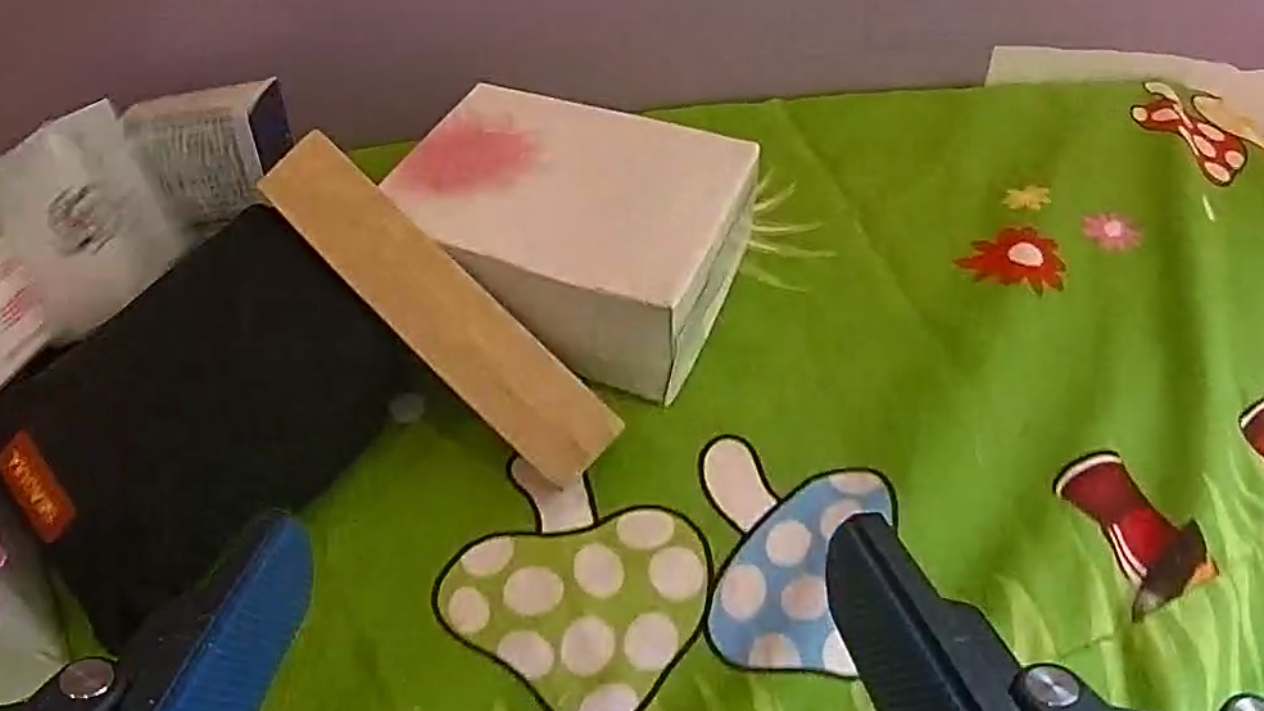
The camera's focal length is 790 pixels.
How wide should I open the fingers to get around the wooden block at (439, 303)? Report lengths in meters. Answer: Just about 0.022m.
How far away does the wooden block at (439, 303) sit from the point where this was shot? Report lengths in meters. Answer: 0.175m.
How big is the wooden block at (439, 303) along its longest side? Report lengths in meters. Answer: Around 0.096m long.
Work out which of the white box at (606, 239) and the black pouch at (195, 406) is closer to the camera. Answer: The black pouch is the nearer one.
